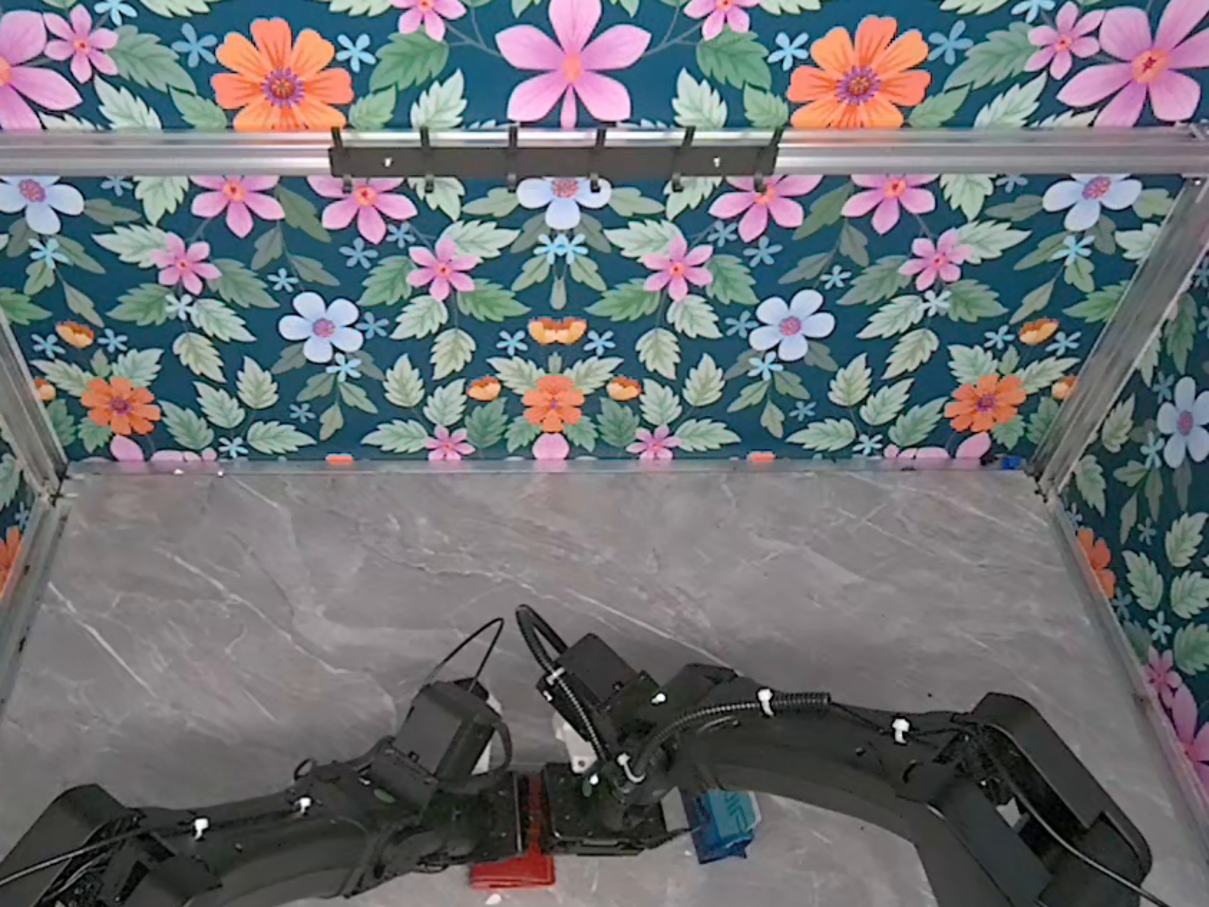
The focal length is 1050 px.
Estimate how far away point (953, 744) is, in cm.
55.0
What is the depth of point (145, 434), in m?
1.238
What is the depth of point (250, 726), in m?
1.026
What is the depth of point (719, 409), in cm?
120.1
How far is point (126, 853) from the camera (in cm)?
51.6
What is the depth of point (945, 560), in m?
1.149
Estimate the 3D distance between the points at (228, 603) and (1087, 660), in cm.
89.1
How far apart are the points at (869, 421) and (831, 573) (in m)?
0.207
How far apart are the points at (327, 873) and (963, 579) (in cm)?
80.1
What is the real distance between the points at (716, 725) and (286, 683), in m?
0.525
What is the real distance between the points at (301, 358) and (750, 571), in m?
0.544
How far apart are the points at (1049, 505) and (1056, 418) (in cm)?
11.7
